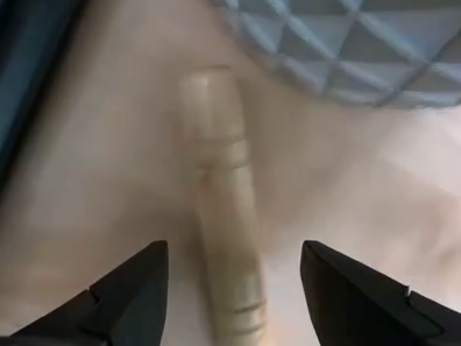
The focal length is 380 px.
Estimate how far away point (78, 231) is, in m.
0.122
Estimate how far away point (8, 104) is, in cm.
10.1
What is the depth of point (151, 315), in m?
0.083
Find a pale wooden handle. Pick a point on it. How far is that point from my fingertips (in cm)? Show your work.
Where the fingertips would meet: pixel (234, 260), depth ≈ 11.0 cm
Pale wooden handle: pixel (226, 249), depth ≈ 12.7 cm
Forward = object depth - fingertip depth = 12.7 - 11.0 = 1.7 cm
Right of the fingertips ≈ -0.1 cm
Down from the fingertips ≈ 0.0 cm
Distance = √(forward² + right² + down²) = √(1.7² + (-0.1)² + 0.0²) = 1.7 cm
